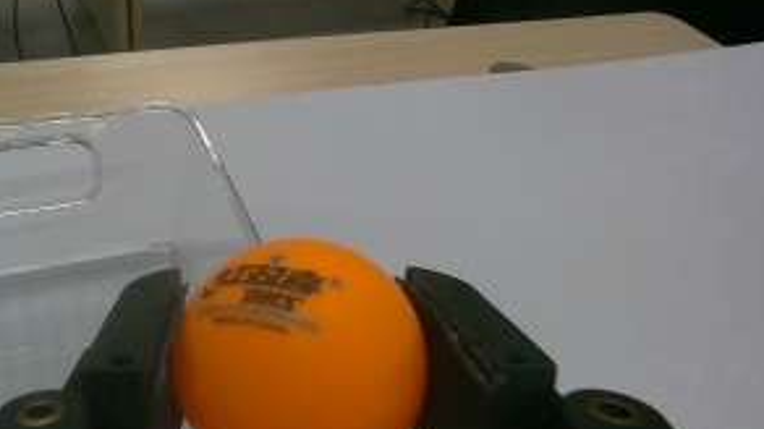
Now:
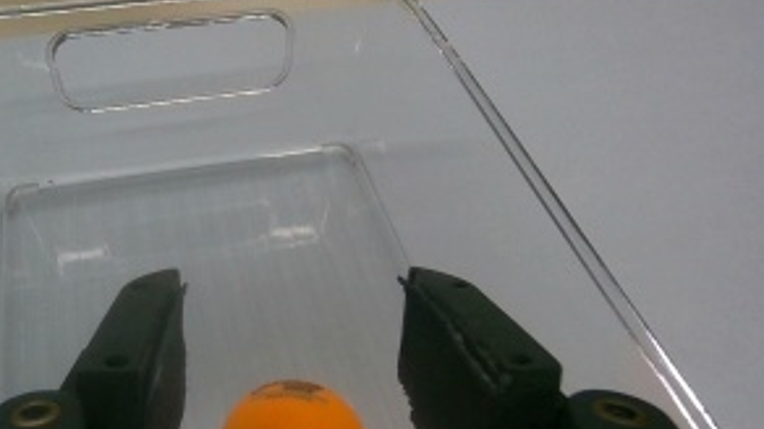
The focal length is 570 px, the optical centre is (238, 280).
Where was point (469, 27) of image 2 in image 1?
[294, 127]
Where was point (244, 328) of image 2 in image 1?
out of view
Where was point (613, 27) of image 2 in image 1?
[417, 126]
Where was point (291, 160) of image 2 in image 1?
[119, 261]
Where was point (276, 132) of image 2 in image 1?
[106, 232]
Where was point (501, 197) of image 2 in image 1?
hidden
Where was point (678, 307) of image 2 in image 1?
hidden
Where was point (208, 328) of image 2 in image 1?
out of view
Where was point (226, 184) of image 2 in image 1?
[53, 288]
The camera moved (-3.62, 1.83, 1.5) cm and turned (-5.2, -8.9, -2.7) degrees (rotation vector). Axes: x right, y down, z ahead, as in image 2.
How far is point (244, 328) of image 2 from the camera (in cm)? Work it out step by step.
Same point in image 1: out of view, so can't triangulate
Estimated depth ≈ 20.6 cm
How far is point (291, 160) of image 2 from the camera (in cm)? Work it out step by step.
Same point in image 1: (119, 261)
Lens distortion: small
Corrected for the turn = (119, 261) rotated by (5.2, 8.9, 2.7) degrees = (211, 206)
Disparity in x = 211 - 291 = -80 px
Pixels from centre = 211 - 238 = -27 px
Depth = (focal length * move right - pixels from centre * move ahead) / disparity = (570 * (-3.62) - (-27) * 1.5) / (-80) = (-2063.4 - (-40.5)) / (-80) = -2022.9 / (-80) = 25.3 cm
